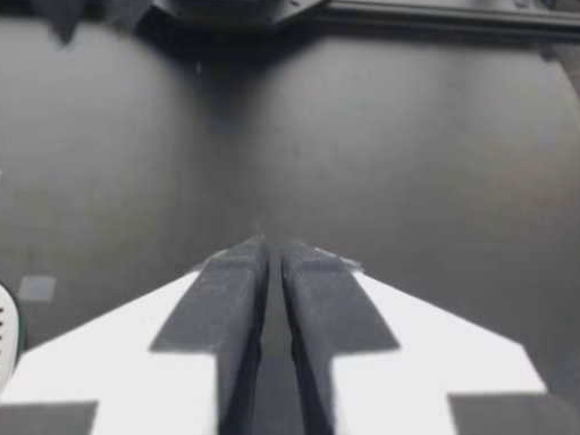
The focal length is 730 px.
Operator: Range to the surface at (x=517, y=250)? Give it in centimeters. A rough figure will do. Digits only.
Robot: 50
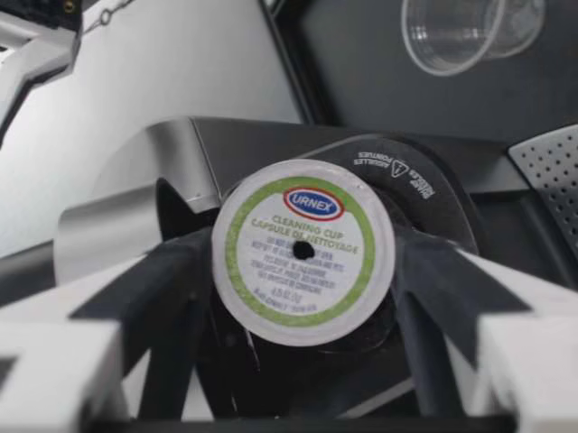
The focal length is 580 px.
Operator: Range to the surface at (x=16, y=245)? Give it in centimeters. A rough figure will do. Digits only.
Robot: 51
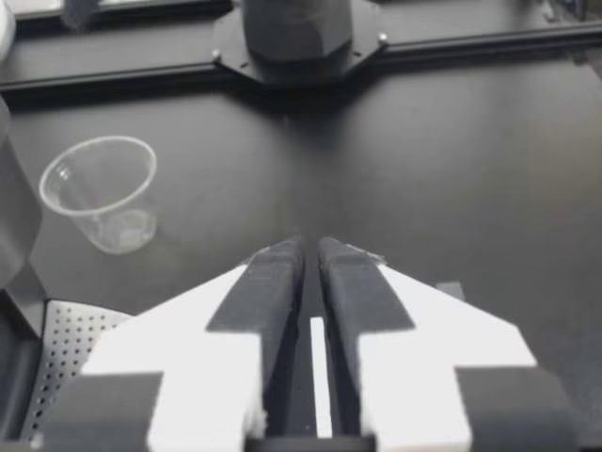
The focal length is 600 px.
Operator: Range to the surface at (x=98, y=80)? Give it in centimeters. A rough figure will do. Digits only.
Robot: 66
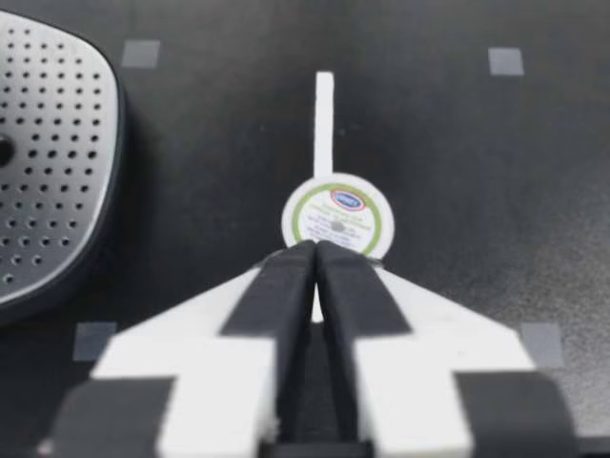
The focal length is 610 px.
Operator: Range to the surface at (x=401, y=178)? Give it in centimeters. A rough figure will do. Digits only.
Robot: 32
